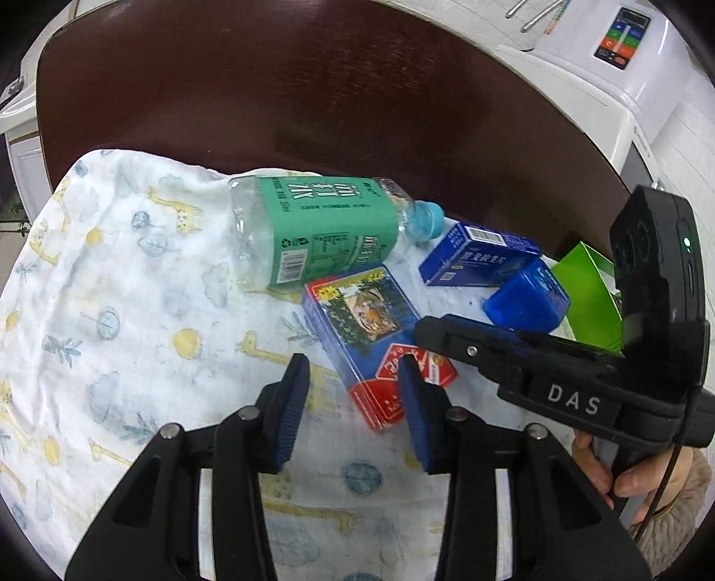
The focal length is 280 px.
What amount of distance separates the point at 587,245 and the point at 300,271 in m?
0.357

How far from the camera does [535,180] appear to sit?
20.3 cm

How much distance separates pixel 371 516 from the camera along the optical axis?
0.341 ft

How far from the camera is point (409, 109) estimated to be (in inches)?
6.12

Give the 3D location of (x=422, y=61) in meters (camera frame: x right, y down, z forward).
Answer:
(0.041, -0.149, 0.125)

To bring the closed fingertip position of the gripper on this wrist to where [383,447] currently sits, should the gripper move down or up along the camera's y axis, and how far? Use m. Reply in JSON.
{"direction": "down", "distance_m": 0.048}

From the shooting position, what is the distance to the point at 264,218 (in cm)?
12.1

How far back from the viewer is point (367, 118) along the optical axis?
0.525 feet

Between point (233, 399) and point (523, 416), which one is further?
point (523, 416)

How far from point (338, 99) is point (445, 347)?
0.166 meters

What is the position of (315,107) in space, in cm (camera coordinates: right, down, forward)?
(-2.8, -12.3, 15.0)

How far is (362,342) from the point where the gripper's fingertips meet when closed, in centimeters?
1.5

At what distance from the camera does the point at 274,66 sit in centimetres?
12.1

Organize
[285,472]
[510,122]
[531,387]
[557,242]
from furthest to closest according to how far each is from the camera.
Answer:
1. [557,242]
2. [510,122]
3. [285,472]
4. [531,387]

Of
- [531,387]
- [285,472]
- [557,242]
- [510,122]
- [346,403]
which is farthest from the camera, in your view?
[557,242]

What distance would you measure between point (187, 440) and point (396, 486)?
106mm

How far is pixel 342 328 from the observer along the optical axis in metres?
0.143

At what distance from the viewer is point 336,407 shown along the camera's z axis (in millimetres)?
135

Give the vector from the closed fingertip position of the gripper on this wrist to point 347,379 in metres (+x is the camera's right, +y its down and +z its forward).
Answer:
(-0.006, 0.011, 0.008)

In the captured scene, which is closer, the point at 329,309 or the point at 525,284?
the point at 329,309

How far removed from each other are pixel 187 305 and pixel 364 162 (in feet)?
0.514

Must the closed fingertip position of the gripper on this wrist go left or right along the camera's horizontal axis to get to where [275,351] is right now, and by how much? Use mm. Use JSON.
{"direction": "left", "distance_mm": 45}

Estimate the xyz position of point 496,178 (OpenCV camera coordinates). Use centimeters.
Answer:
(12.1, -10.0, 20.3)

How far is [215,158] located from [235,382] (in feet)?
0.523

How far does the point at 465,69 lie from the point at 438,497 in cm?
26.7

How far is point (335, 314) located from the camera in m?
0.147
